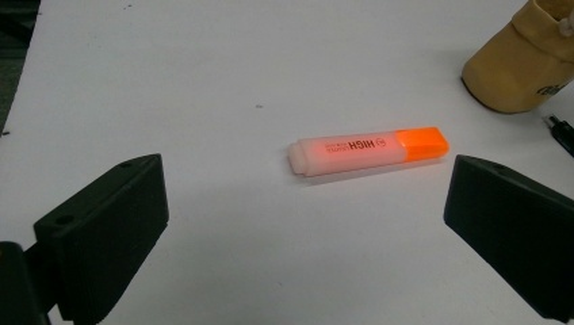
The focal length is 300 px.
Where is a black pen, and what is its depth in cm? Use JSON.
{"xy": [561, 133], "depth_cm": 26.1}
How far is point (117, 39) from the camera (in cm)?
23.0
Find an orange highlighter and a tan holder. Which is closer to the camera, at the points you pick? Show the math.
Orange highlighter: at (368, 149), depth ≈ 19.7 cm
Tan holder: at (517, 64), depth ≈ 24.0 cm
Depths: 19.7 < 24.0
Answer: orange highlighter
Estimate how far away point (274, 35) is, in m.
0.274
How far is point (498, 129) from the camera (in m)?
0.258
